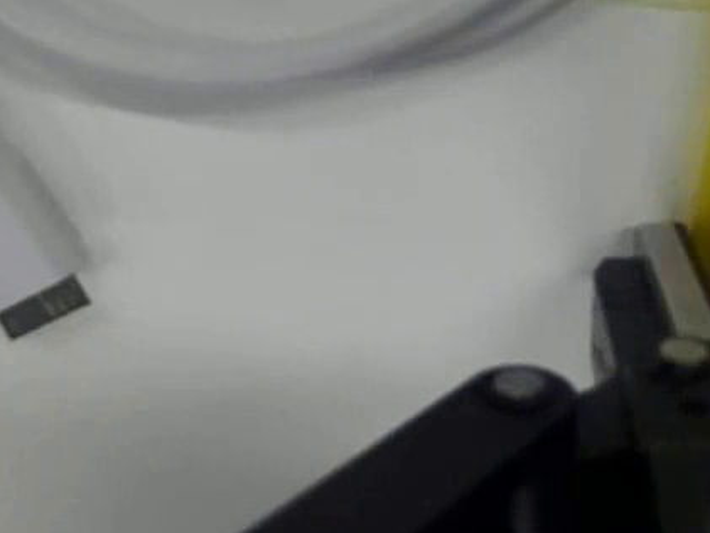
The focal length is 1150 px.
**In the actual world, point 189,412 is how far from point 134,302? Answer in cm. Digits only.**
2.0

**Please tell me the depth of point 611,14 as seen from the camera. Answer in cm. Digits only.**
14.9

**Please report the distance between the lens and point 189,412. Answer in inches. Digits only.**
7.1

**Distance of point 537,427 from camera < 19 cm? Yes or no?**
yes

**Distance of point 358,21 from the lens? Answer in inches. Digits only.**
6.0

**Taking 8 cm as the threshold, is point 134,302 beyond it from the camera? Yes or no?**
yes

